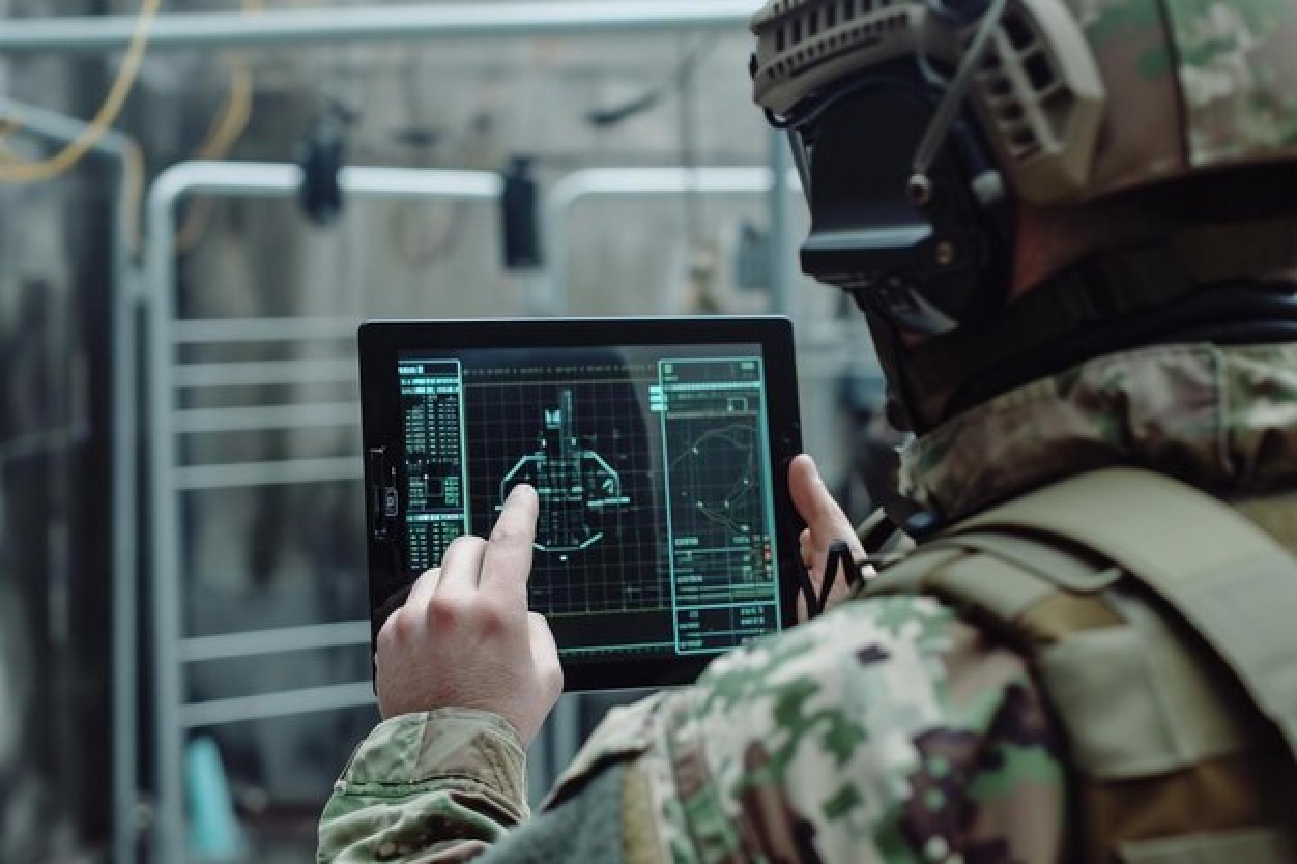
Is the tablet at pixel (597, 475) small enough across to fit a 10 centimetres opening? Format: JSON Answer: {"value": false}
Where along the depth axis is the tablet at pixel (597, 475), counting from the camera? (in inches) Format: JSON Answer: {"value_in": 56.9}
